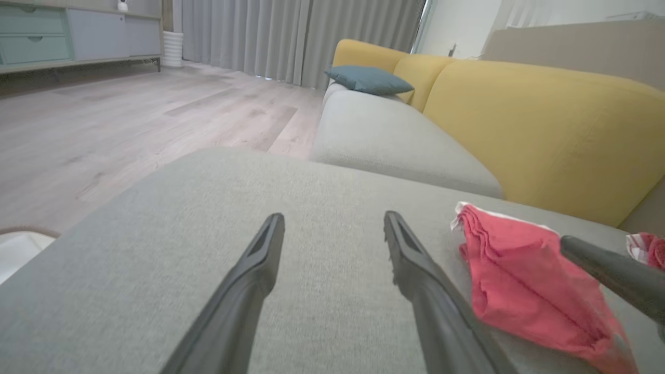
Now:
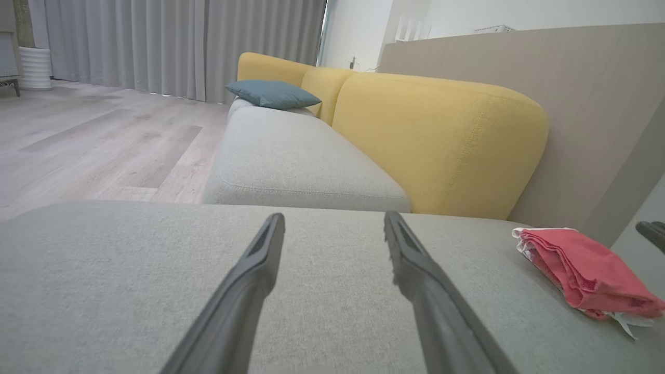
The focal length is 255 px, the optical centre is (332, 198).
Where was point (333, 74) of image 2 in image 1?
[429, 62]
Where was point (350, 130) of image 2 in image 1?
[443, 118]
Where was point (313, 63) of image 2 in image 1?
[407, 50]
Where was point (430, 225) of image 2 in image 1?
[527, 212]
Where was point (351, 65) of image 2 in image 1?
[450, 53]
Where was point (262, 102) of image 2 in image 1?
[357, 86]
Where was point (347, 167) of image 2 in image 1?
[440, 151]
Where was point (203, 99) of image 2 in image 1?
[299, 84]
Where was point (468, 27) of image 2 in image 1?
[598, 13]
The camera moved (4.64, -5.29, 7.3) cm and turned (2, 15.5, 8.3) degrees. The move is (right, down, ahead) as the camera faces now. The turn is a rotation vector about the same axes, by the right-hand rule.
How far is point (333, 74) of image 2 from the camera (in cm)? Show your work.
Match in image 1: (429, 62)
Lens distortion: small
Corrected for the turn = (429, 62) rotated by (-2, -15.5, -8.3) degrees = (337, 73)
Shift in x = 337 - 333 = 4 px, too small to triangulate
Depth ≈ 176.1 cm
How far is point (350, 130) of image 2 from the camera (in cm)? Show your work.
Match in image 1: (443, 118)
Lens distortion: small
Corrected for the turn = (443, 118) rotated by (-2, -15.5, -8.3) degrees = (357, 124)
Shift in x = 357 - 350 = 7 px, too small to triangulate
Depth ≈ 133.7 cm
